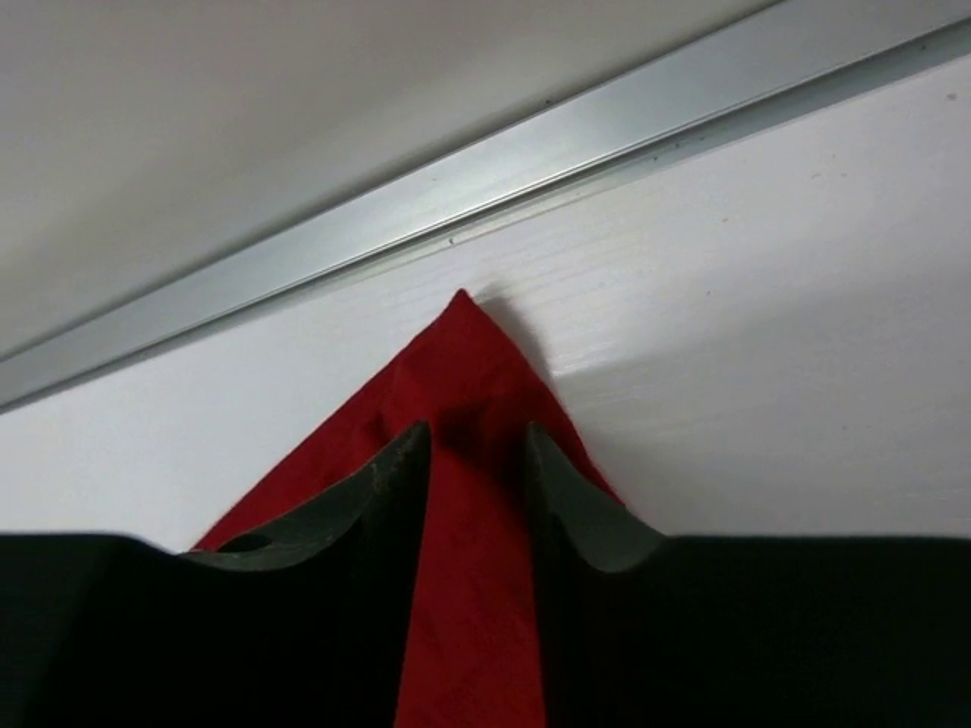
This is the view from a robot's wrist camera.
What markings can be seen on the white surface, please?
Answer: Small dark specks
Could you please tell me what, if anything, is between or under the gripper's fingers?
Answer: A piece of red cloth is at the gripper's fingers.
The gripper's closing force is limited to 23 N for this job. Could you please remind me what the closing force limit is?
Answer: 23 N
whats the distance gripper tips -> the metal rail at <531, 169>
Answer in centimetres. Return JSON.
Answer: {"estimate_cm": 7.1}
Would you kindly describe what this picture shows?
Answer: Two dark gripper fingers are over a red cloth on a white surface, with a silvery metal strip running diagonally behind it.
